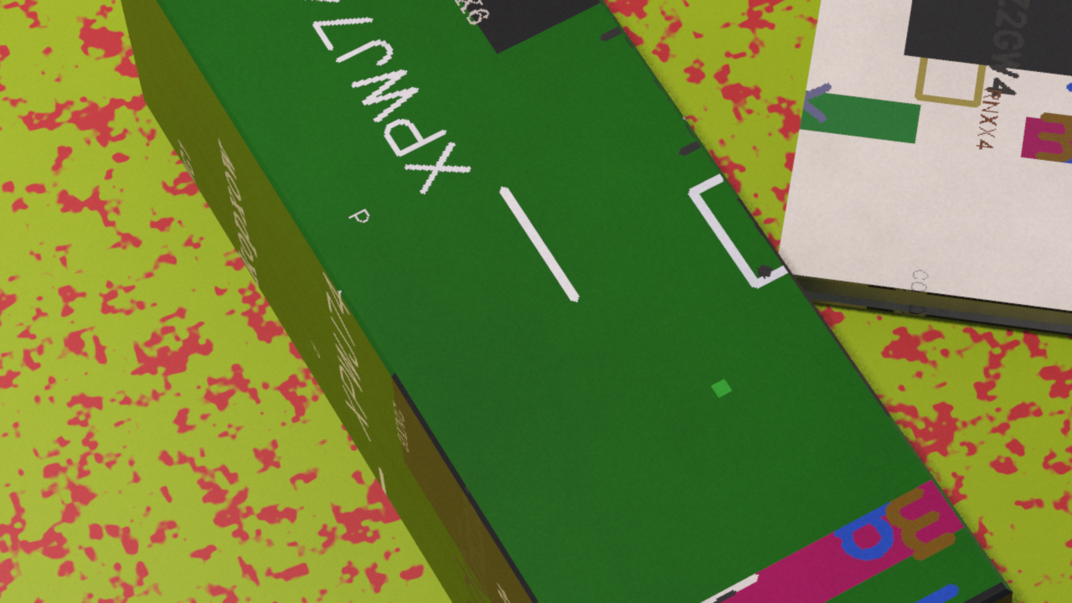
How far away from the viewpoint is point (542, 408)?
0.69 metres

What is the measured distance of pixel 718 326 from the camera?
692 mm

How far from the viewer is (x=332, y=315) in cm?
71.5

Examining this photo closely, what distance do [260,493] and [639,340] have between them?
98 millimetres

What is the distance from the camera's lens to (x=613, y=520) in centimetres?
67.5

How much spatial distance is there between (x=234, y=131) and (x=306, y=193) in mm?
20

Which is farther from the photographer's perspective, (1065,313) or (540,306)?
(1065,313)

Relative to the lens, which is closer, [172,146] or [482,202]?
[482,202]

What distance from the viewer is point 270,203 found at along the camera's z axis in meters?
0.72

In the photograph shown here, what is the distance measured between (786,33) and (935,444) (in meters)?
0.09

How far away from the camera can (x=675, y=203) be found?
704mm

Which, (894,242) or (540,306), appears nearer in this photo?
(540,306)

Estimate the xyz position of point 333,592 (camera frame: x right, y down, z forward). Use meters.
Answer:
(-0.037, 0.053, 0.744)

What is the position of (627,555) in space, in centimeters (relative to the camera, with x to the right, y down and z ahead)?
(1.5, 4.2, 67.1)

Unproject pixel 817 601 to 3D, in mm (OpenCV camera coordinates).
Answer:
(46, 49, 666)

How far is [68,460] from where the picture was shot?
760 millimetres

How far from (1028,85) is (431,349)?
15.0 centimetres

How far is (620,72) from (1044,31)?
0.355 ft

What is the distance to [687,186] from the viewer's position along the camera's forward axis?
27.77 inches

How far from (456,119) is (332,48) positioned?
0.088 feet

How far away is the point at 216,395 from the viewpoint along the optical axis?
30.12 inches
